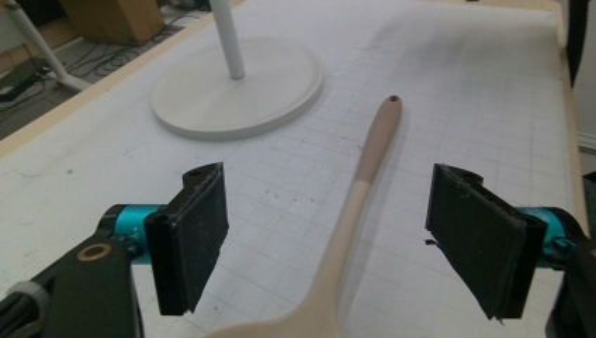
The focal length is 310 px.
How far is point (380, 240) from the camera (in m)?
0.218
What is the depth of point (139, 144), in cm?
31.5
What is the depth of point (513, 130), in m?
0.283
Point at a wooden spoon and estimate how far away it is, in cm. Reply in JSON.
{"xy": [311, 321], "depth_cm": 18.4}
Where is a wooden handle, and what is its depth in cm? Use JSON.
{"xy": [381, 131], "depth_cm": 27.9}
